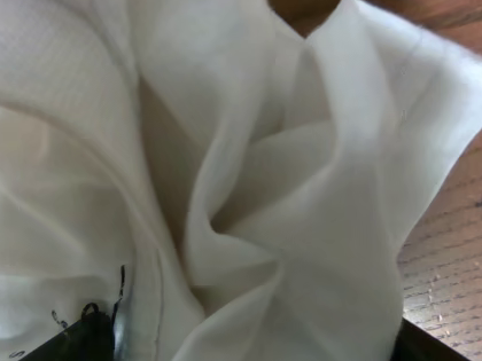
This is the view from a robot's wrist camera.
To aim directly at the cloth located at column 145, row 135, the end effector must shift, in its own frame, up.
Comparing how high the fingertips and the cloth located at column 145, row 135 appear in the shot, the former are lower.
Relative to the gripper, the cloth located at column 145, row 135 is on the left.
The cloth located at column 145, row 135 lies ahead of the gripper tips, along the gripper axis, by 2.0 cm.
